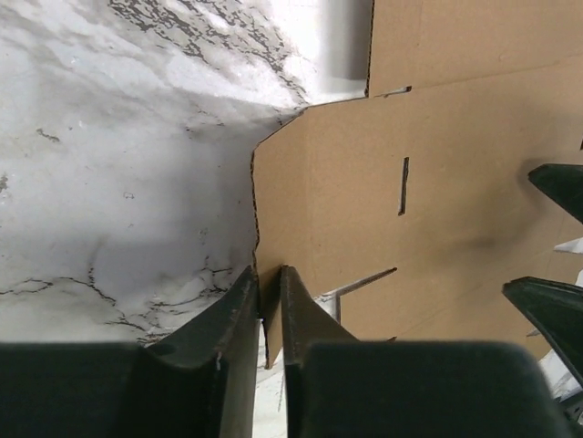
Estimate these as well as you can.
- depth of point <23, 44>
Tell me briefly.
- 4.0 inches.
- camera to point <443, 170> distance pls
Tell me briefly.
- Roughly 8.1 inches.
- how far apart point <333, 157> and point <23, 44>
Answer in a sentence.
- That's roughly 4.4 inches.
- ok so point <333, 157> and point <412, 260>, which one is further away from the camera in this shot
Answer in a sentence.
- Point <412, 260> is further.
